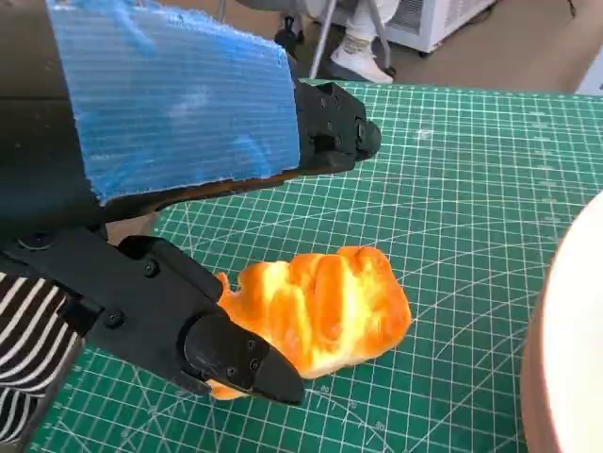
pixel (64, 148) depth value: 5 centimeters
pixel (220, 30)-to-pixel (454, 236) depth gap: 17 centimeters
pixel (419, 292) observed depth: 21 centimeters
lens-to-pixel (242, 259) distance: 24 centimeters
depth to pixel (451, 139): 28 centimeters
